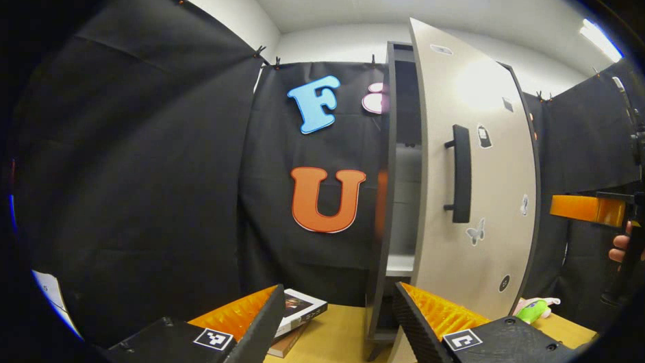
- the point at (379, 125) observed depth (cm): 92.6
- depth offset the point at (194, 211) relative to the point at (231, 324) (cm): 63.9
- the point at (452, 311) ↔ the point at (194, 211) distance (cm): 84.3
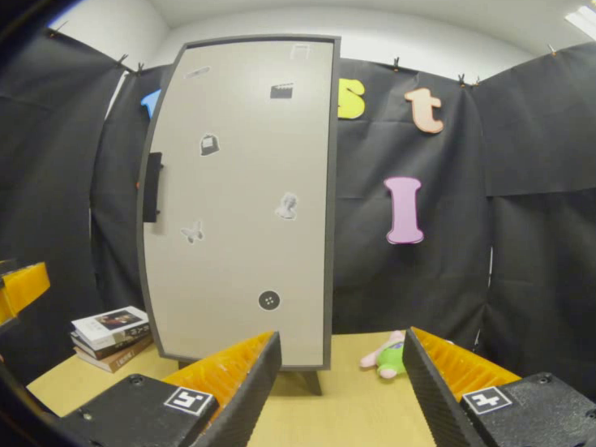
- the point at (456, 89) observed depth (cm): 100.2
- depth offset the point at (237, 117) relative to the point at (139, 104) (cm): -52.4
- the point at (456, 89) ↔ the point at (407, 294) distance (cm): 121.8
